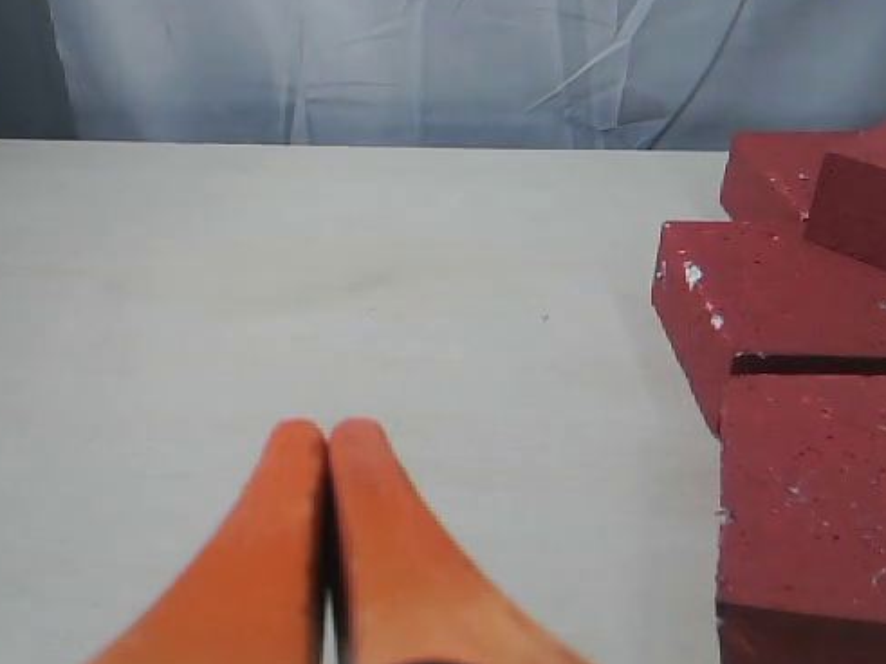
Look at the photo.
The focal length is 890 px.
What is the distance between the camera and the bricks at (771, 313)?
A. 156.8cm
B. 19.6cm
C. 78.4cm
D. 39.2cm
D
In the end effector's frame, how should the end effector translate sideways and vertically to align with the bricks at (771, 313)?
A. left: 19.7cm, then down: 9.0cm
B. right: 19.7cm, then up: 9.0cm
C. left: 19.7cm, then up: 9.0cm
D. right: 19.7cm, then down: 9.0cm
D
